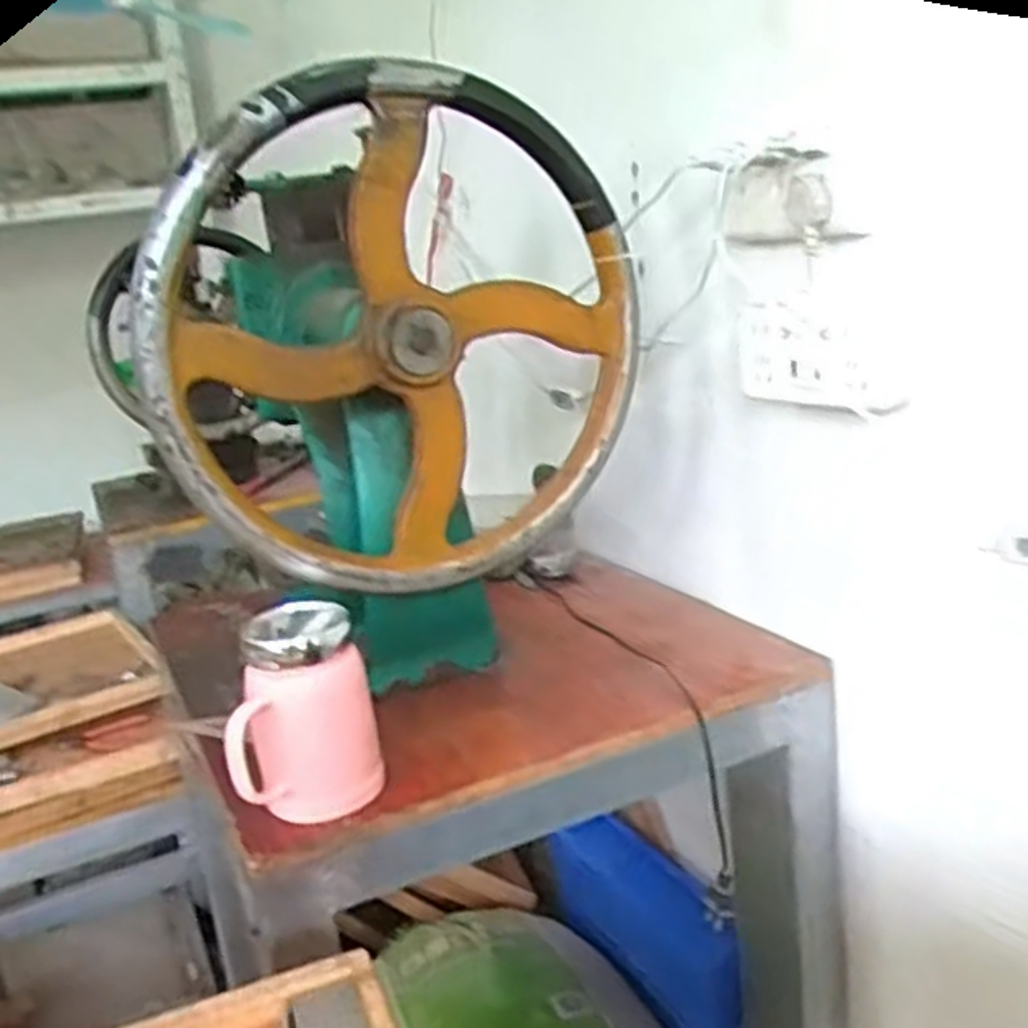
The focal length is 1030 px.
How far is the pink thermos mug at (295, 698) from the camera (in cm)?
74.3
